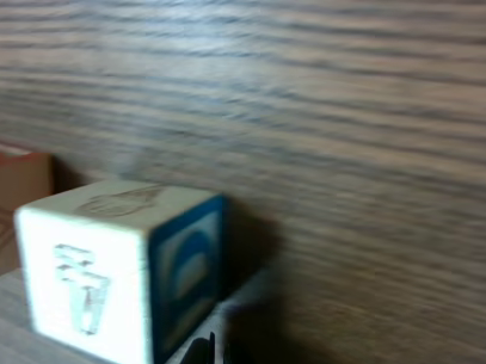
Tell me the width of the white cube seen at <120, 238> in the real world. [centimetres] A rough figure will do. 4
